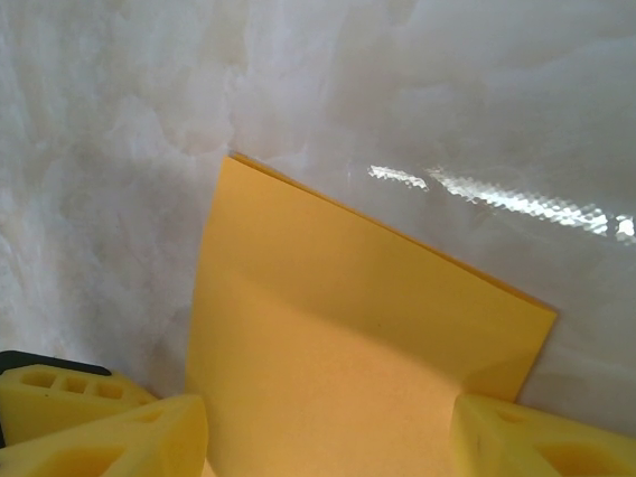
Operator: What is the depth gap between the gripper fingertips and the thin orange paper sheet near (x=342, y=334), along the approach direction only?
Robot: The thin orange paper sheet near (x=342, y=334): 0.8 in.
